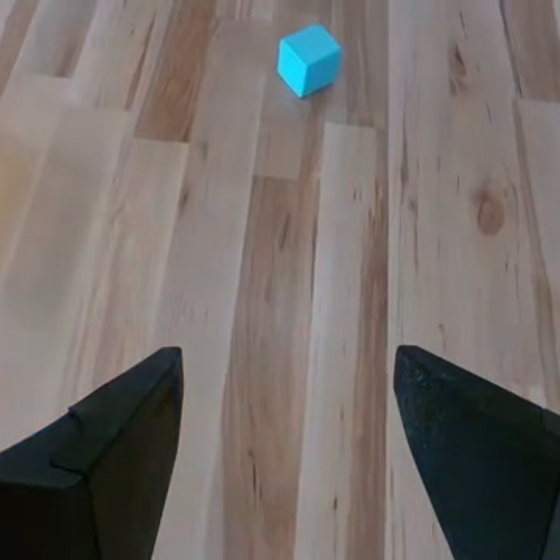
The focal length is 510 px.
**Question:** Quick one: depth of the block at [307, 49] in meters? No need to be exact.
**Answer:** approx. 0.34m

**Question:** Looking at the block at [307, 49], how wide is it in meters? No need to be exact.
**Answer:** approx. 0.04m

